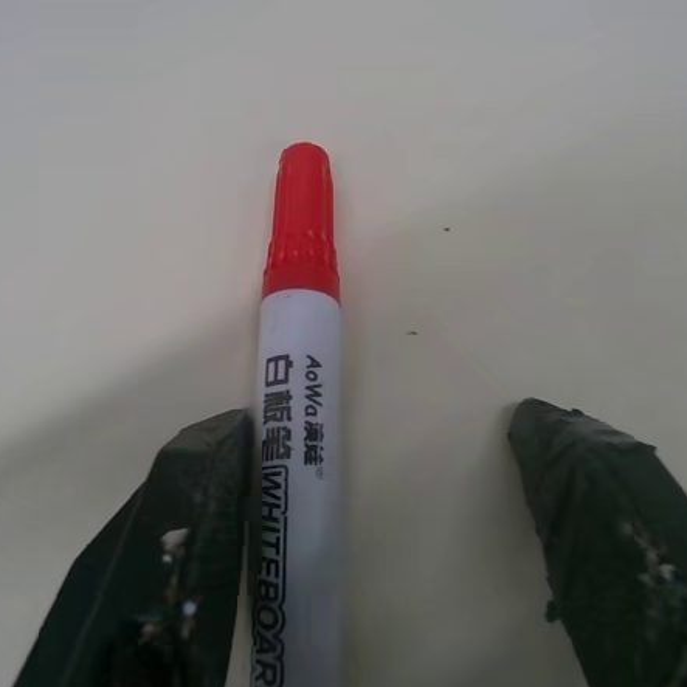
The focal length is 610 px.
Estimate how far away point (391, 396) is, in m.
0.11
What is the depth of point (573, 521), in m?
0.08
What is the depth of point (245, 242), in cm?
12.5
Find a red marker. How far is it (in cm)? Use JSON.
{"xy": [293, 464], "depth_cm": 9.5}
